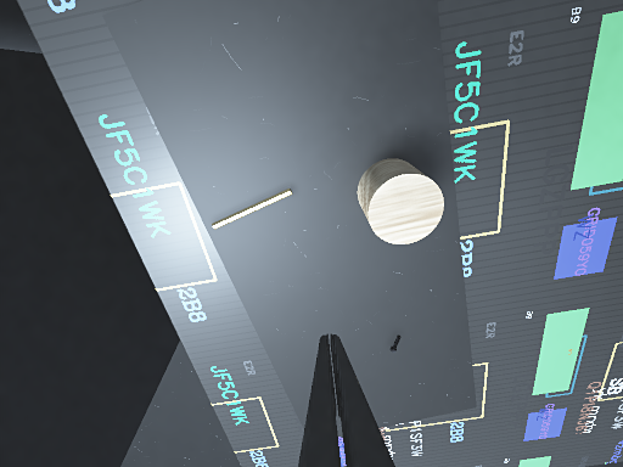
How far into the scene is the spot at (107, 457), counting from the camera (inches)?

Roughly 22.0 inches.

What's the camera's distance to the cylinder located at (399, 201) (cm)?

The cylinder located at (399, 201) sits about 21.5 centimeters away.

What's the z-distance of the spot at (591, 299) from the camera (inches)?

It's 12.6 inches away.

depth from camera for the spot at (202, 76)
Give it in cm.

Depth: 22.0 centimeters.

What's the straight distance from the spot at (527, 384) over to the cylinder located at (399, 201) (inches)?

Around 12.7 inches, point to point.

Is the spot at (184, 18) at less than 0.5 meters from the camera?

Yes

